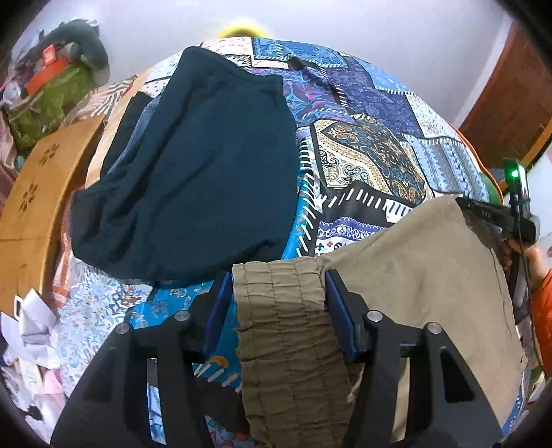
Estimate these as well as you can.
**Question:** What depth does the camera see point [206, 372] at? Roughly is fine.
**Answer:** 0.11 m.

**Question:** What depth does the camera see point [165, 222] at? Roughly is fine.
**Answer:** 0.19 m.

**Question:** What depth does the camera see point [195, 128] at? Roughly is fine.
**Answer:** 0.22 m.

**Question:** What depth does the camera see point [404, 130] at? Roughly is fine.
**Answer:** 0.36 m.

**Question:** What depth does the camera see point [293, 211] at? Roughly is fine.
**Answer:** 0.18 m.

**Question:** What depth does the camera see point [209, 346] at? Roughly is fine.
**Answer:** 0.07 m.

